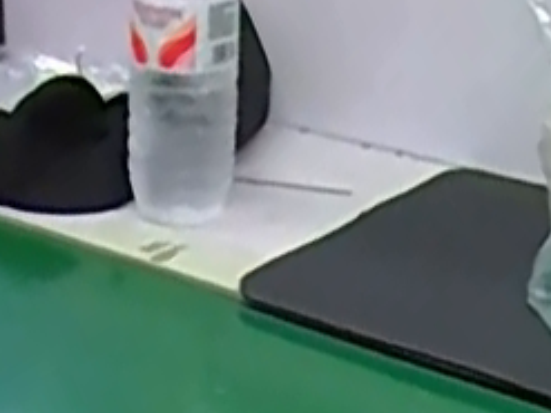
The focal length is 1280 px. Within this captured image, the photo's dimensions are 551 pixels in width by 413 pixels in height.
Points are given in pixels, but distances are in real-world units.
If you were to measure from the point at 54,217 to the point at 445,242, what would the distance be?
29.2 centimetres

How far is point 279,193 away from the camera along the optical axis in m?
0.968

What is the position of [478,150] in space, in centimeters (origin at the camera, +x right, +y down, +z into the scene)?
(18.9, -5.2, 121.2)

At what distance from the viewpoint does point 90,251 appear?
89.5 centimetres

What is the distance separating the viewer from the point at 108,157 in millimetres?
902

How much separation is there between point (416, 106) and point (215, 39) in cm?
37.6

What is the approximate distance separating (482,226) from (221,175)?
223 millimetres

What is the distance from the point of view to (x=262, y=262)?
2.622ft

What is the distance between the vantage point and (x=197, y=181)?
2.871 ft

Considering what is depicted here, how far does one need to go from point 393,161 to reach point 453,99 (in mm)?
153

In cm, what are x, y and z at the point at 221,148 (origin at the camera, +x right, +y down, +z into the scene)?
(-3.7, -4.0, 87.8)

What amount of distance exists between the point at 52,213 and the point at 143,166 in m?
0.071

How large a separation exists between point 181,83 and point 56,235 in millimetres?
144

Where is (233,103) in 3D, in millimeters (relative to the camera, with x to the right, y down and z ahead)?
(-29, -71, 885)

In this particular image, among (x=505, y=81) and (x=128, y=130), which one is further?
(x=505, y=81)

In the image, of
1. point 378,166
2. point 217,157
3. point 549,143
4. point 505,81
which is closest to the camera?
point 549,143

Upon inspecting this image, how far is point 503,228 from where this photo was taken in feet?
3.253

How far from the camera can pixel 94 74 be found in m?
1.049

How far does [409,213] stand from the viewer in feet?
3.095

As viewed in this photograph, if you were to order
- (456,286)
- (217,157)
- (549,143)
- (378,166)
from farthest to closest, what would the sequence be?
1. (378,166)
2. (456,286)
3. (217,157)
4. (549,143)

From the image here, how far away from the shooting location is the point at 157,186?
2.934 ft

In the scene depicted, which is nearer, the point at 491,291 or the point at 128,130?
the point at 128,130

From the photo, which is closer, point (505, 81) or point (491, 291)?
point (491, 291)
